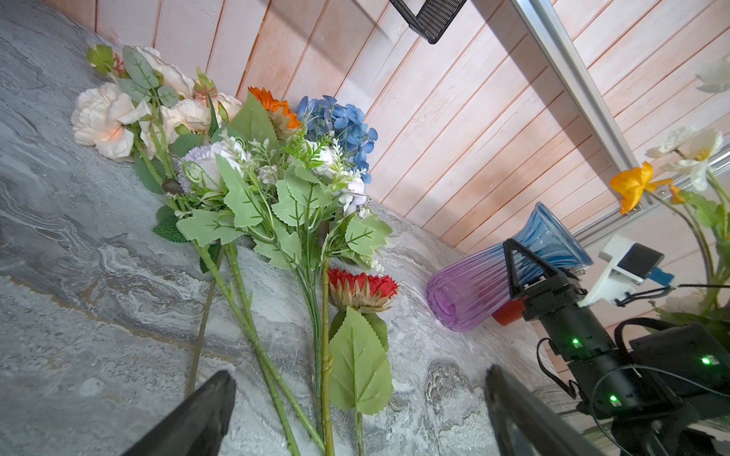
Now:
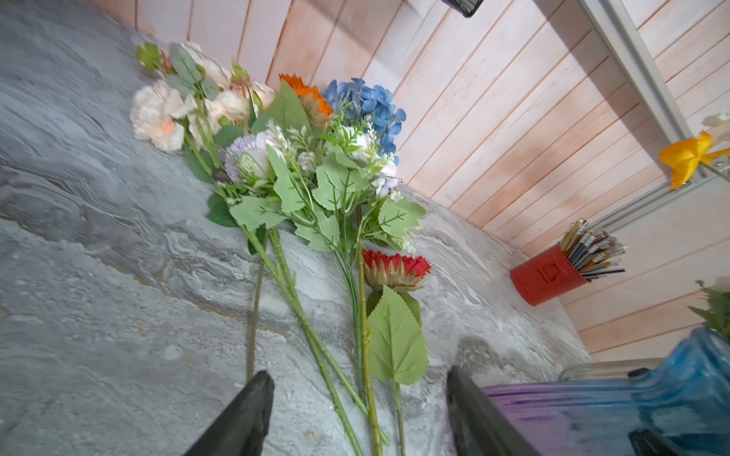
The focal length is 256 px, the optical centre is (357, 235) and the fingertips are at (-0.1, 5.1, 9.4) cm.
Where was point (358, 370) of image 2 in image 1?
[316, 400]
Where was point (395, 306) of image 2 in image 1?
[359, 328]
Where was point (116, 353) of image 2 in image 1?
[13, 391]
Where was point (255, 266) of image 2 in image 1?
[206, 285]
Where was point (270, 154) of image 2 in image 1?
[221, 165]
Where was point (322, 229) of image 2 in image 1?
[283, 246]
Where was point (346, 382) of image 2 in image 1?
[303, 415]
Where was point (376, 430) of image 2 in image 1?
out of view
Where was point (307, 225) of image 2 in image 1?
[266, 242]
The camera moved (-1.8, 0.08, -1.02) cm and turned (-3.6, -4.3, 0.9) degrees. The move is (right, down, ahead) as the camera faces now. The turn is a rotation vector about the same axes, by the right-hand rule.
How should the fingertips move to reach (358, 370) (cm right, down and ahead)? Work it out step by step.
Match in image 1: (316, 400)
Lens distortion: small
Without the rotation = (316, 400) rotated by (3.6, 4.3, -0.9) degrees = (339, 377)
Disparity in x = 339 − 358 = -19 px
Pixels from centre = 339 − 357 = -18 px
Depth = (focal length × move right − pixels from centre × move ahead) ÷ disparity = (256 × (-1.8) − (-18) × (-1.02)) ÷ (-19) = (-460.8 − 18.36) ÷ (-19) = -479.16 ÷ (-19) = 25.2 cm
Right of the camera ≈ 0.1 cm
Down from the camera ≈ 12.4 cm
From the fingertips = (right, down, depth) − fingertips = (0.1, 12.4, 25.2) − (-0.1, 5.1, 9.4) = (0.2, 7.3, 15.8) cm
Between the fingers? no
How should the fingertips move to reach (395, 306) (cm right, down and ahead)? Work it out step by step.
Match in image 1: (359, 328)
Lens distortion: small
Without the rotation = (359, 328) rotated by (3.6, 4.3, -0.9) degrees = (379, 310)
Disparity in x = 379 − 395 = -16 px
Pixels from centre = 379 − 357 = 22 px
Depth = (focal length × move right − pixels from centre × move ahead) ÷ disparity = (256 × (-1.8) − 22 × (-1.02)) ÷ (-16) = (-460.8 − (-22.44)) ÷ (-16) = -438.36 ÷ (-16) = 27.4 cm
Right of the camera ≈ 4.1 cm
Down from the camera ≈ 7.1 cm
From the fingertips = (right, down, depth) − fingertips = (4.1, 7.1, 27.4) − (-0.1, 5.1, 9.4) = (4.2, 2.0, 18.0) cm
Between the fingers? no
